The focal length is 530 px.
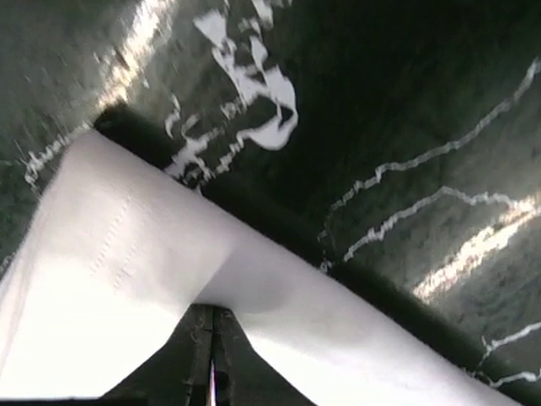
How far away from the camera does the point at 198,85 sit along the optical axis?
11.3 centimetres

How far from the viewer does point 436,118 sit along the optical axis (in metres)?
0.111

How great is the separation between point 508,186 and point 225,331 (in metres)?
0.069

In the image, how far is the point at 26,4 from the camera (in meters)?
0.109

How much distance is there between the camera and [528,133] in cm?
11.0

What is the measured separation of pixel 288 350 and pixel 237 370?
0.053 meters

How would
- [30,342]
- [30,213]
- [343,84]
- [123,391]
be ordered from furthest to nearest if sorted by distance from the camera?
1. [30,342]
2. [30,213]
3. [343,84]
4. [123,391]

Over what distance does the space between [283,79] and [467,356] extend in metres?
0.091

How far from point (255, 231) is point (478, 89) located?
0.058 meters

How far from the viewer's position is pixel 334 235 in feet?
0.424

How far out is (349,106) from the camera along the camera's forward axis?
0.112 m

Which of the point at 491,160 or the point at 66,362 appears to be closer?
the point at 491,160

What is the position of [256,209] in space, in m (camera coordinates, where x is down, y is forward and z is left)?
(0.002, 0.128, 0.004)

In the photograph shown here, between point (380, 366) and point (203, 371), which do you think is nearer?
point (203, 371)

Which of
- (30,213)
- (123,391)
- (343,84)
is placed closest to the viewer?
(123,391)

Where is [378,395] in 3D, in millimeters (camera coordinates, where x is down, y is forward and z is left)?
(55, 148, -31)

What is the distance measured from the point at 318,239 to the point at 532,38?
0.060 metres

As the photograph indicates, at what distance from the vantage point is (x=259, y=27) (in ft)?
0.346

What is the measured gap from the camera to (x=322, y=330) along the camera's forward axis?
0.140 m

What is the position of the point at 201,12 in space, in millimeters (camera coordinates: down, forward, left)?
(-37, 105, 14)

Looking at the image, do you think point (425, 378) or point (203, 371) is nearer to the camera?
point (203, 371)

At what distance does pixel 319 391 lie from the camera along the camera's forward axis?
5.91 inches

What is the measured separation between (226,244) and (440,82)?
0.059 m
